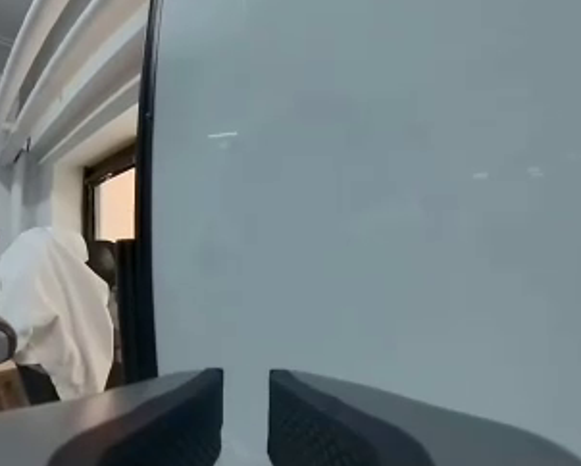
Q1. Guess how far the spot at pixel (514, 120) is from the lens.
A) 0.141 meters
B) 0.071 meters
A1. A

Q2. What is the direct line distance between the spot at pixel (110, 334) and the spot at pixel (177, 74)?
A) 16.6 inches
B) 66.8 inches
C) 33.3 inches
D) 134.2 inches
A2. C

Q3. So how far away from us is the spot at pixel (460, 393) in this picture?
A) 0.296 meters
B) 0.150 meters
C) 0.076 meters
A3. B

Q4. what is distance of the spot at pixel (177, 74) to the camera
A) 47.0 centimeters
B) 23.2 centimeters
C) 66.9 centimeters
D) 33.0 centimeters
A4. B

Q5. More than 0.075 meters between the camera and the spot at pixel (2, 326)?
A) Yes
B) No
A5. A

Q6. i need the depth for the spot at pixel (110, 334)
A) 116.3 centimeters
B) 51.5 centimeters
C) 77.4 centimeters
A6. C

